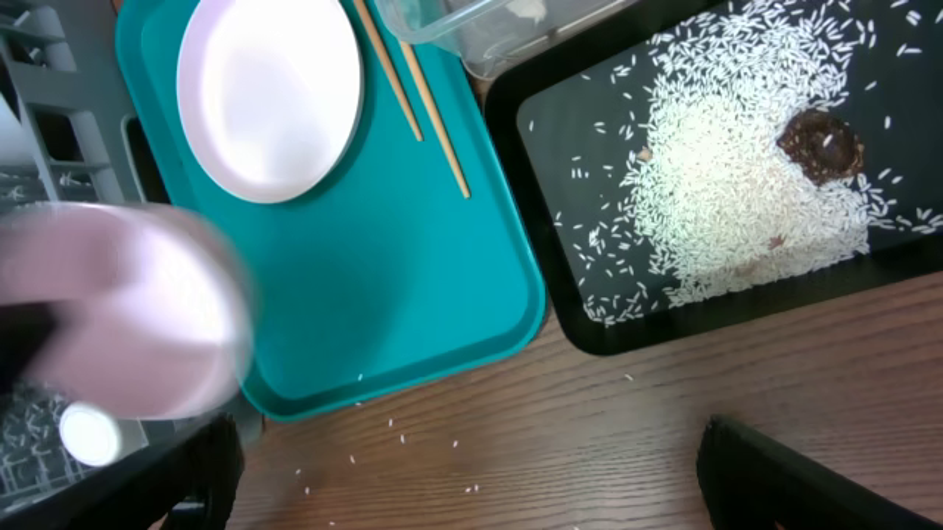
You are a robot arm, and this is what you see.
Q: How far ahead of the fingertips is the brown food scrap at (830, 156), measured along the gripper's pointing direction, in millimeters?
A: 196
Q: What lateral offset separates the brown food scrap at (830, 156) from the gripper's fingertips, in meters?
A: 0.202 right
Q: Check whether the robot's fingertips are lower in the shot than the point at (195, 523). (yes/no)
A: No
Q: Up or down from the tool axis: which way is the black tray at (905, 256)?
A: down
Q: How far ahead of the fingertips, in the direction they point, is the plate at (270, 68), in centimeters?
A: 34.9
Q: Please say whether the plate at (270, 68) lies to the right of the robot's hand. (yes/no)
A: No
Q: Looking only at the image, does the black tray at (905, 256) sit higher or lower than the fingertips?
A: Higher
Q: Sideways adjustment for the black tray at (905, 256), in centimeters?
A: 23.6 right
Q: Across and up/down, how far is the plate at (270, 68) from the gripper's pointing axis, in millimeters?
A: 165 left and 55 up
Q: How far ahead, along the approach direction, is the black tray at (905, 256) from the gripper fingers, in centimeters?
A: 16.5
